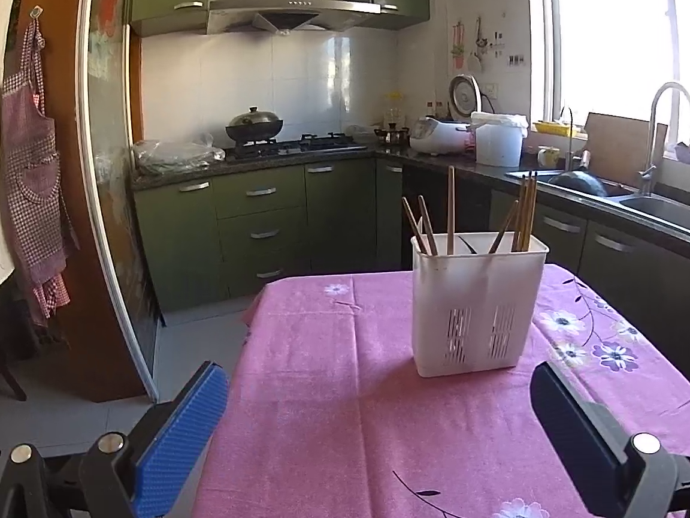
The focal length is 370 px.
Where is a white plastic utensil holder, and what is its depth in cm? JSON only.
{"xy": [476, 304], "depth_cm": 37.9}
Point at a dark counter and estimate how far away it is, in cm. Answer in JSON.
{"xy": [681, 237], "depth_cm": 63.8}
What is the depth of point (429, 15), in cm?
191.9
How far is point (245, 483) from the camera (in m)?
0.277
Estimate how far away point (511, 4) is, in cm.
146.2
